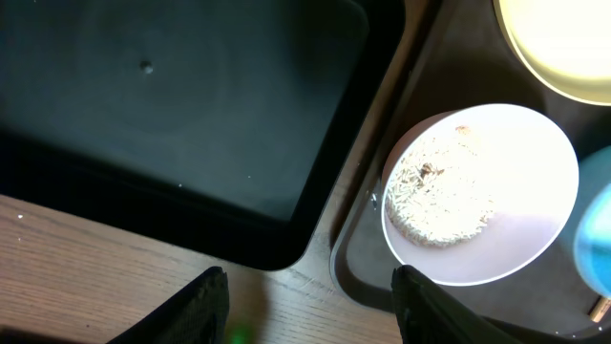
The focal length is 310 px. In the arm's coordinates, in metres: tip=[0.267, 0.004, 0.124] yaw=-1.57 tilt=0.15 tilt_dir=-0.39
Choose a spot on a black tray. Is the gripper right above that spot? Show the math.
Black tray: pixel (185, 103)
Going straight down, the gripper lands at: (295, 161)
Error right in the picture ~ -0.074 m
Error up in the picture ~ 0.040 m
Picture right, in the arm's axes = (cos(yaw), sin(yaw)) = (cos(-1.57), sin(-1.57)) = (0.001, -1.000)
Picture up, in the arm's axes = (-sin(yaw), cos(yaw)) = (1.000, 0.001)
Move = error right * picture right + error up * picture up = -0.074 * (0.001, -1.000) + 0.040 * (1.000, 0.001) = (0.040, 0.074) m
Target = tip + move = (0.267, 0.004) + (0.040, 0.074) = (0.307, 0.078) m
Length of the move = sqrt(0.040**2 + 0.074**2) = 0.084 m
Lined up (within 0.02 m)? 0.084 >= 0.02, so no
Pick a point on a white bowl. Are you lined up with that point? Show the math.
White bowl: pixel (533, 161)
Going straight down, the gripper lands at: (295, 161)
Error right in the picture ~ 0.158 m
Error up in the picture ~ 0.006 m
Picture right, in the arm's axes = (cos(yaw), sin(yaw)) = (cos(-1.57), sin(-1.57)) = (0.001, -1.000)
Picture up, in the arm's axes = (-sin(yaw), cos(yaw)) = (1.000, 0.001)
Move = error right * picture right + error up * picture up = 0.158 * (0.001, -1.000) + 0.006 * (1.000, 0.001) = (0.006, -0.158) m
Target = tip + move = (0.267, 0.004) + (0.006, -0.158) = (0.273, -0.154) m
Length of the move = sqrt(0.006**2 + (-0.158)**2) = 0.158 m
Lined up (within 0.02 m)? 0.158 >= 0.02, so no
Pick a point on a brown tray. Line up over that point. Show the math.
Brown tray: pixel (470, 73)
Going straight down, the gripper lands at: (295, 161)
Error right in the picture ~ 0.117 m
Error up in the picture ~ 0.062 m
Picture right, in the arm's axes = (cos(yaw), sin(yaw)) = (cos(-1.57), sin(-1.57)) = (0.001, -1.000)
Picture up, in the arm's axes = (-sin(yaw), cos(yaw)) = (1.000, 0.001)
Move = error right * picture right + error up * picture up = 0.117 * (0.001, -1.000) + 0.062 * (1.000, 0.001) = (0.062, -0.117) m
Target = tip + move = (0.267, 0.004) + (0.062, -0.117) = (0.329, -0.113) m
Length of the move = sqrt(0.062**2 + (-0.117)**2) = 0.132 m
Lined up already (within 0.02 m)? 0.132 >= 0.02, so no
